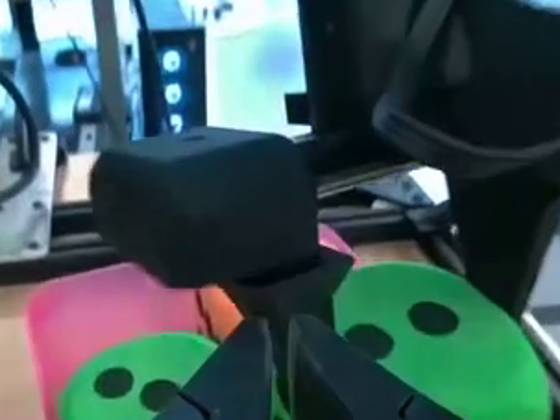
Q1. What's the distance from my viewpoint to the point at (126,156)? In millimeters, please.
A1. 147 mm

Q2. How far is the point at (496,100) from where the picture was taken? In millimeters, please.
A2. 155 mm

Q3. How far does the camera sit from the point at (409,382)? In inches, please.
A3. 7.8 in

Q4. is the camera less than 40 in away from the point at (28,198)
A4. yes

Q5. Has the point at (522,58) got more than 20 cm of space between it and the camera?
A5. no

